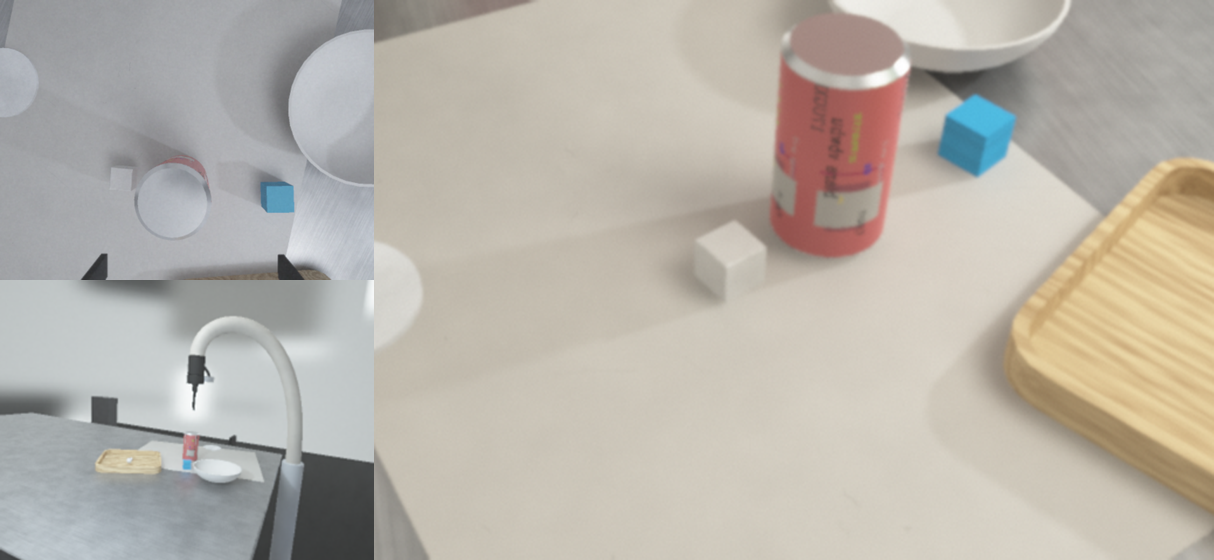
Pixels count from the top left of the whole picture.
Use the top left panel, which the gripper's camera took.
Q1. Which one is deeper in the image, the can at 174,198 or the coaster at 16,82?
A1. I'd go with the coaster.

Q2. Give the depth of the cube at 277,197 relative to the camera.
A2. It's about 30.1 centimeters away.

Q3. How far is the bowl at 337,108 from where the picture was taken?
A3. 32.4 centimeters from the camera.

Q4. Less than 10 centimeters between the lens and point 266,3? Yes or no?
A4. No.

